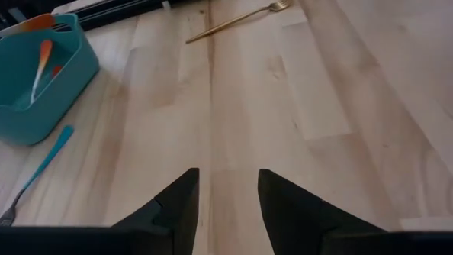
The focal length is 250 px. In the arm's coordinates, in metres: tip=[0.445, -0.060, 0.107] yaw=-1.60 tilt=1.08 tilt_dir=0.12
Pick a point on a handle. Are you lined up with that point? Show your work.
Handle: at (226, 24)
Going straight down, the gripper lands at: (261, 254)
Offset right in the picture ≈ -0.006 m
Offset up in the picture ≈ 0.325 m
Picture right, in the arm's axes = (cos(yaw), sin(yaw)) = (cos(-1.60), sin(-1.60)) = (-0.029, -1.000)
Picture up, in the arm's axes = (-sin(yaw), cos(yaw)) = (1.000, -0.029)
Move = offset right * picture right + offset up * picture up = -0.006 * (-0.029, -1.000) + 0.325 * (1.000, -0.029) = (0.325, -0.003) m
Goal = tip + move = (0.445, -0.060) + (0.325, -0.003) = (0.770, -0.063) m
Distance to move = sqrt(0.325^2 + (-0.003)^2) = 0.325 m
Lined up (within 0.02 m)? 0.325 >= 0.02, so no
